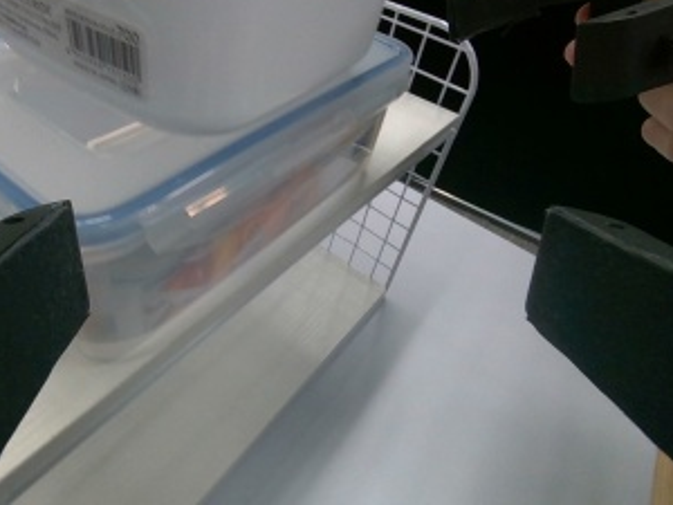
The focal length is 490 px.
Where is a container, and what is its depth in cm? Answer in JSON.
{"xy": [196, 43], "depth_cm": 12.4}
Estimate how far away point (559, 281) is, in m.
0.08
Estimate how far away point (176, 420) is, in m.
0.34
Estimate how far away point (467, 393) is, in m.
0.41
